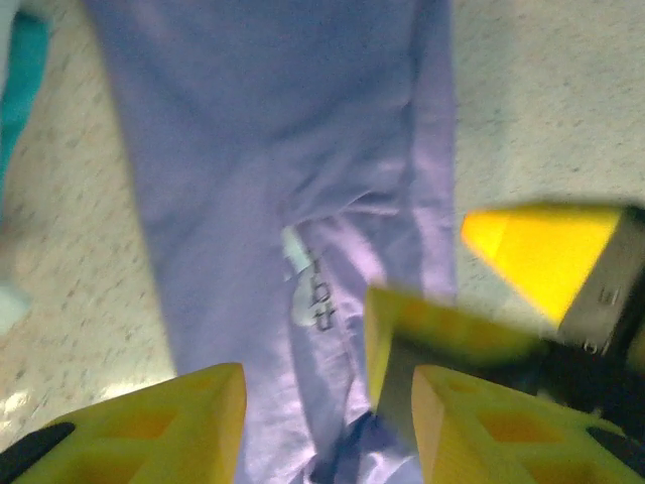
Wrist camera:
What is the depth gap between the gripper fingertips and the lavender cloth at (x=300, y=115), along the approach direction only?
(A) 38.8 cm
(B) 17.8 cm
(B) 17.8 cm
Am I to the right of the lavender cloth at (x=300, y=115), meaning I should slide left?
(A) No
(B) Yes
(B) Yes
